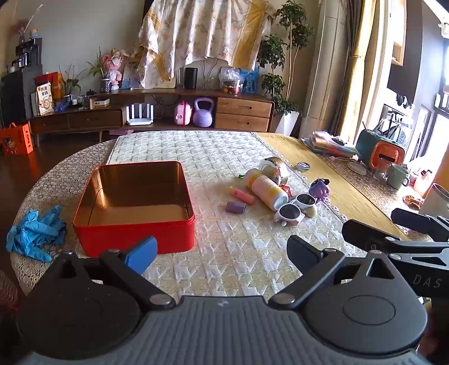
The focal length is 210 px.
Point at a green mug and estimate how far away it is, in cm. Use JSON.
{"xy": [398, 175], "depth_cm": 57.7}
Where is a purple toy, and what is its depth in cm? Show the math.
Pixel: (318, 190)
Edges: (319, 178), (319, 201)
Size in the image = 201 - 178 = 23 px
Real size: about 5.0 cm
Depth = focal length * real size / size in the image = 210 * 5.0 / 23 = 45.7 cm
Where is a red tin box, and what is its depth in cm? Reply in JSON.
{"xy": [128, 203], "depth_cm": 38.1}
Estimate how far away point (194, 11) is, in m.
1.372
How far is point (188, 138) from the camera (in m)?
0.700
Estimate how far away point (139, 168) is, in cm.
40.1
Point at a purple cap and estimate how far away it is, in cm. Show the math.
Pixel: (233, 207)
Edges: (226, 205), (245, 208)
Size in the image = sqrt((245 - 226)^2 + (208 - 205)^2) = 19 px
Real size: about 3.7 cm
Depth = focal length * real size / size in the image = 210 * 3.7 / 19 = 40.9 cm
